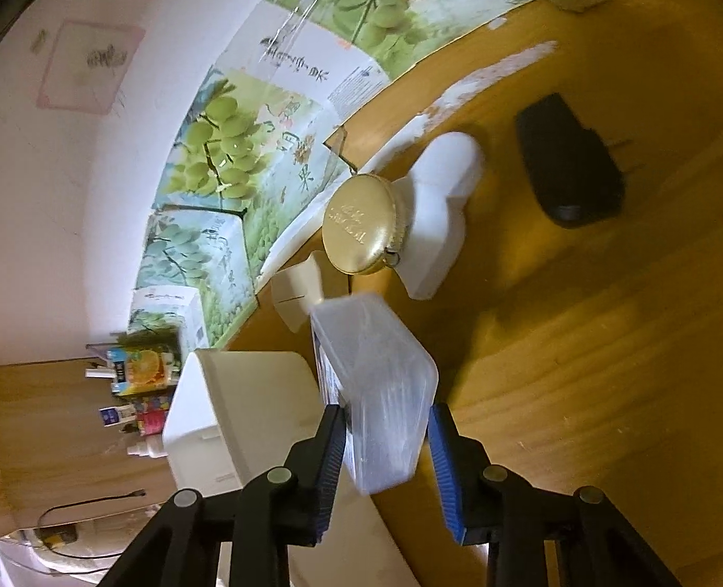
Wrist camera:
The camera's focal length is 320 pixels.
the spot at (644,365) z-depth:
9.3 cm
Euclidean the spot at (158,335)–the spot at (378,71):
53.9 cm
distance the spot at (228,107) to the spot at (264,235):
12.6 cm
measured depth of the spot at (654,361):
9.0 cm
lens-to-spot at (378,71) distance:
20.1 cm
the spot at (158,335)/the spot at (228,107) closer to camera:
the spot at (228,107)
